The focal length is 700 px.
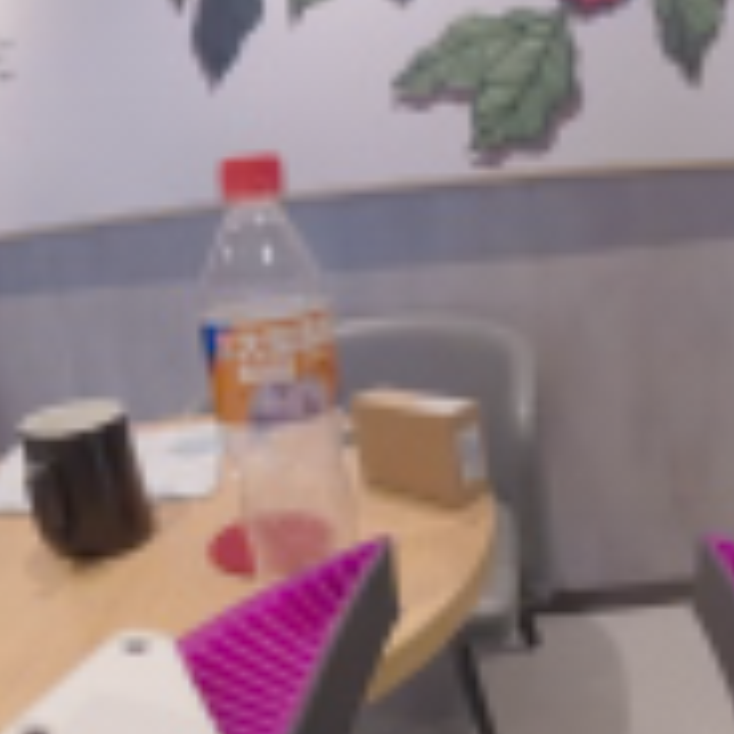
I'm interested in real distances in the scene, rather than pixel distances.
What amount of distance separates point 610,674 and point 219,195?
4.414ft

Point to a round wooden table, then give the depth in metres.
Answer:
(11, 602), 0.408 metres

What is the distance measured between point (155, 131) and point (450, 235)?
2.411 feet

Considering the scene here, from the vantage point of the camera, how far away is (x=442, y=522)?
1.607ft

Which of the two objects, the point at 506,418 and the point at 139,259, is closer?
the point at 506,418

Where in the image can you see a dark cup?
(83, 482)

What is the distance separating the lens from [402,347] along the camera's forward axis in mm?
1325

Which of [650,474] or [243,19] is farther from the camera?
[650,474]

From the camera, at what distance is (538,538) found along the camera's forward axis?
1.094 m

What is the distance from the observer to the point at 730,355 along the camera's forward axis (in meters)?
1.378

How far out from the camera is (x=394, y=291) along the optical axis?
1.503 meters

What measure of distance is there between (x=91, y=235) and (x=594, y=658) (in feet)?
5.098

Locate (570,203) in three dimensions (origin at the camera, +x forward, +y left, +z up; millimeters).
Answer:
(1368, -413, 337)

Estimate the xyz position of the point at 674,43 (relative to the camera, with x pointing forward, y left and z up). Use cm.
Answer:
(119.8, -59.7, 65.2)

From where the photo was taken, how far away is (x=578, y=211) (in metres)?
1.369

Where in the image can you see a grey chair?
[514,410]

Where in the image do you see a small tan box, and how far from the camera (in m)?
[426, 442], 0.513 m

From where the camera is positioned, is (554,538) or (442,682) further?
(554,538)

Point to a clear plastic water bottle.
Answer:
(267, 363)

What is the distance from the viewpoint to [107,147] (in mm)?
1561

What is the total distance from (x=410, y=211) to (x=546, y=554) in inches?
29.58

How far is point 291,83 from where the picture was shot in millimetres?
1408
